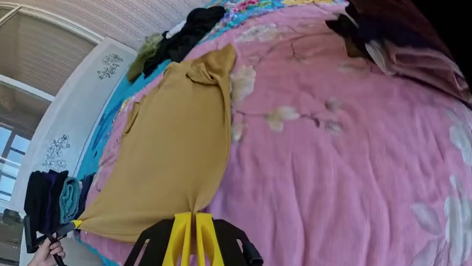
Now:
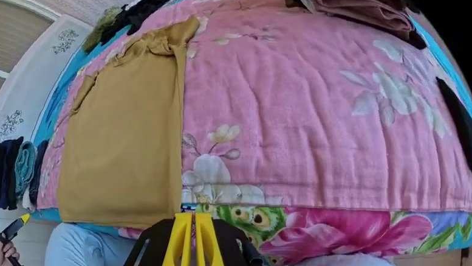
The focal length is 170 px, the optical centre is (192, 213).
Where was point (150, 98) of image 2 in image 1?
[188, 190]
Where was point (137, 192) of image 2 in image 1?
out of view
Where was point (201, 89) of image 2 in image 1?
[245, 202]
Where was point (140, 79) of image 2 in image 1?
[179, 152]
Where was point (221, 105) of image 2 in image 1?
[264, 236]
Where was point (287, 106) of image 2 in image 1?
[335, 262]
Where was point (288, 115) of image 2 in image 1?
out of view
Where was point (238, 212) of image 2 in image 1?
out of view
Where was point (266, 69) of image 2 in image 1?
[325, 190]
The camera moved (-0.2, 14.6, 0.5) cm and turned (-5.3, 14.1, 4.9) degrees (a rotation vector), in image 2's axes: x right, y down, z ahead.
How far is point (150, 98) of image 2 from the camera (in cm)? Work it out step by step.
Match in image 1: (188, 190)
Lens distortion: too large to triangulate
Depth: about 26.4 cm
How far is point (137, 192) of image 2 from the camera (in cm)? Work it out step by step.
Match in image 1: out of view, so can't triangulate
Depth: about 26.5 cm
